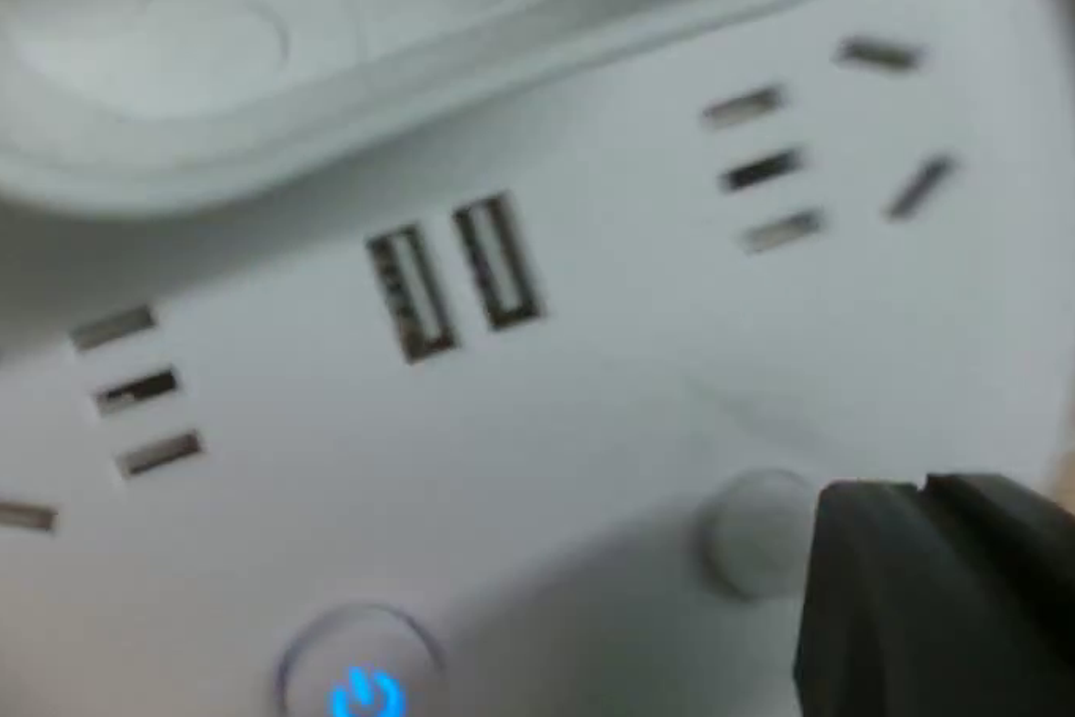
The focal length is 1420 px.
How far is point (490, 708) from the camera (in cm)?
13.6
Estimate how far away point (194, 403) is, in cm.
13.0
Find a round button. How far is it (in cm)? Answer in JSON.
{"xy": [363, 675], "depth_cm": 13.2}
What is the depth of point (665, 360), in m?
0.136
